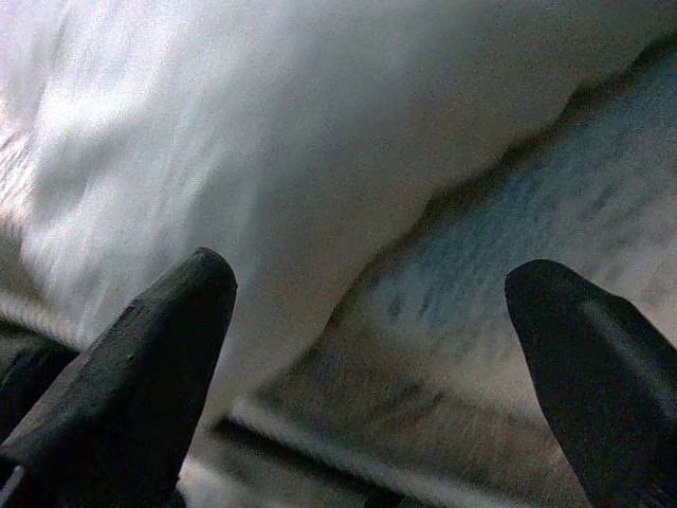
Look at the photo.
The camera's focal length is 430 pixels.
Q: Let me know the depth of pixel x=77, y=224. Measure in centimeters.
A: 14.7 centimeters
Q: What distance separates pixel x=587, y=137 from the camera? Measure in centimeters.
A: 23.9 centimeters
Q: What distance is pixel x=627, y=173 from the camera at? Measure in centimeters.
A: 22.1 centimeters
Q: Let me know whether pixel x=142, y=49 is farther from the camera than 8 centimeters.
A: Yes
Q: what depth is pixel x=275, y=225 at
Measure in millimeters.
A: 130 millimeters
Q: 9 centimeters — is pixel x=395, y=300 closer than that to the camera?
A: No
